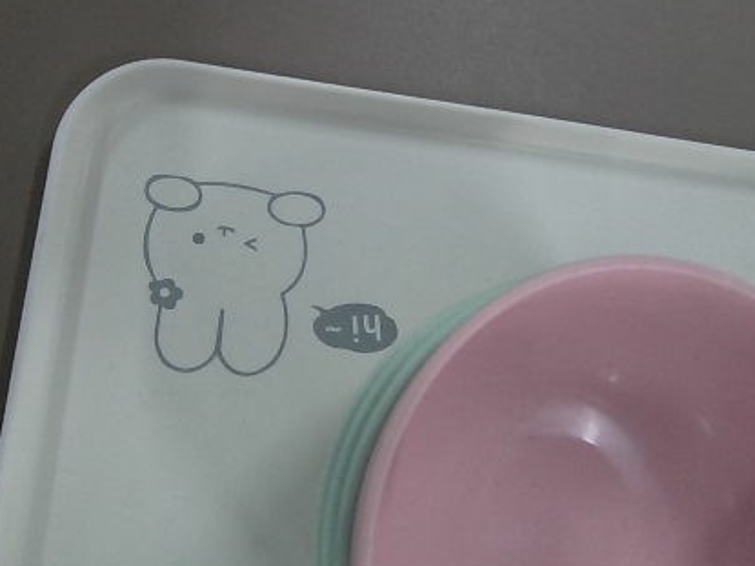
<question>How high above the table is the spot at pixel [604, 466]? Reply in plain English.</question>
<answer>Its height is 17 millimetres.</answer>
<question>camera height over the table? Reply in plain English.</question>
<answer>The camera is at 277 millimetres.</answer>
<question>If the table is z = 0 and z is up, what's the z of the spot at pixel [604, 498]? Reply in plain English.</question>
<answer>It's 16 millimetres up.</answer>
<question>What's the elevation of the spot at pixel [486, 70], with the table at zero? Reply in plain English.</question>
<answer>It's 0 millimetres up.</answer>
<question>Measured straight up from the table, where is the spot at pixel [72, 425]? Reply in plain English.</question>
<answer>It's 0 millimetres up.</answer>
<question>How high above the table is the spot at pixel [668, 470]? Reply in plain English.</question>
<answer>Its height is 21 millimetres.</answer>
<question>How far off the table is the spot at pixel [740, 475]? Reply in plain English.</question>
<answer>It's 27 millimetres up.</answer>
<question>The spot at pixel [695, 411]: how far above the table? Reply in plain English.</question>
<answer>It's 31 millimetres up.</answer>
